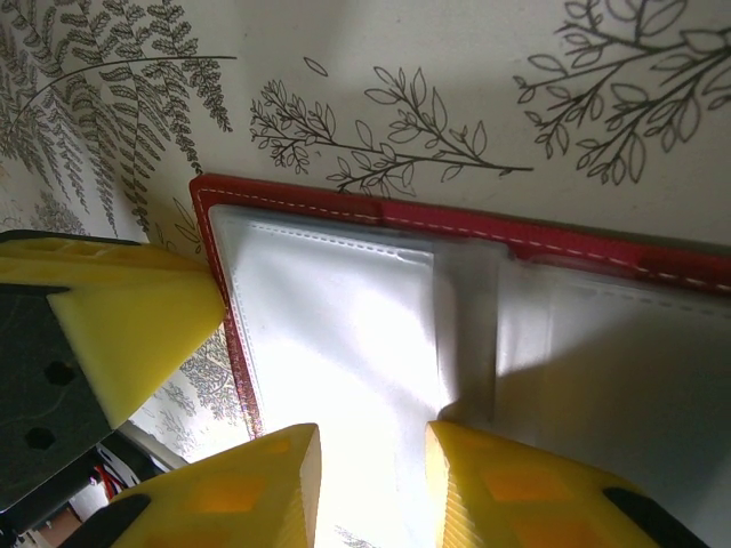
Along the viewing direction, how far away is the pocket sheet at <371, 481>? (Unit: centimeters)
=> 12.7 cm.
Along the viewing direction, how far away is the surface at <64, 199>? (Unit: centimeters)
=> 17.4 cm.
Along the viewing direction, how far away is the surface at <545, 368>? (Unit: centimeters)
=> 7.6 cm.
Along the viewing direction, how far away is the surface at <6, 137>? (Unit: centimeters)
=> 18.0 cm.
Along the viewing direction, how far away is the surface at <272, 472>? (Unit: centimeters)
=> 7.0 cm.
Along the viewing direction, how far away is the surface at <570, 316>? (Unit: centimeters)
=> 7.0 cm.
